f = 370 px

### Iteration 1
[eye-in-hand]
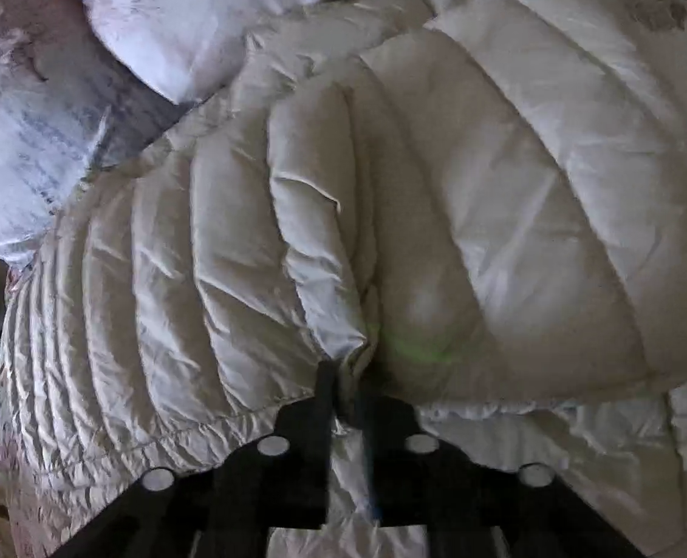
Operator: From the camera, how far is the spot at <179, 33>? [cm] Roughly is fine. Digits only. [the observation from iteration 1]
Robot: 20
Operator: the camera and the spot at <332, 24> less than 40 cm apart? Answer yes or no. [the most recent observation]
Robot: Yes.

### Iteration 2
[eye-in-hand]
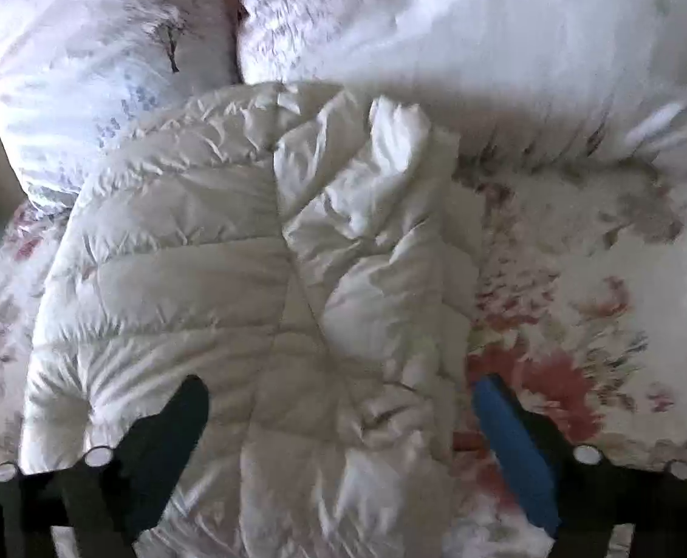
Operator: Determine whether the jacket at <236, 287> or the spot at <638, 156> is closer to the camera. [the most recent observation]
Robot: jacket at <236, 287>
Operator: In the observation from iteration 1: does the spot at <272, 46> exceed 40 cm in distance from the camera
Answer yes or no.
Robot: No.
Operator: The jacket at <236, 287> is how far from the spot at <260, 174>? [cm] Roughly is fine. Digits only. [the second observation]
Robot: 6
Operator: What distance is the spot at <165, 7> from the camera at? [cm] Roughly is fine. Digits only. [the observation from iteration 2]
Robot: 25
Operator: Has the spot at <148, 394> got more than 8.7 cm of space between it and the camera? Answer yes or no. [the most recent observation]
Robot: Yes.
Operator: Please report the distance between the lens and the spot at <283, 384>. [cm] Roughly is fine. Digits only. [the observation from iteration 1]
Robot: 13
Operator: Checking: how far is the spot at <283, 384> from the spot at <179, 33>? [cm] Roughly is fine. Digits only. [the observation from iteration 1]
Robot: 24
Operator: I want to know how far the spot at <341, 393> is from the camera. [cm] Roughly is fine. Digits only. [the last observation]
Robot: 17
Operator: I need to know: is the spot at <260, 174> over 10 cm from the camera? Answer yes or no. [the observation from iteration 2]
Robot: Yes.
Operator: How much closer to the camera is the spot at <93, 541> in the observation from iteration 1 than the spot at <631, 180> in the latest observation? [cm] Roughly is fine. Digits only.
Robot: 26
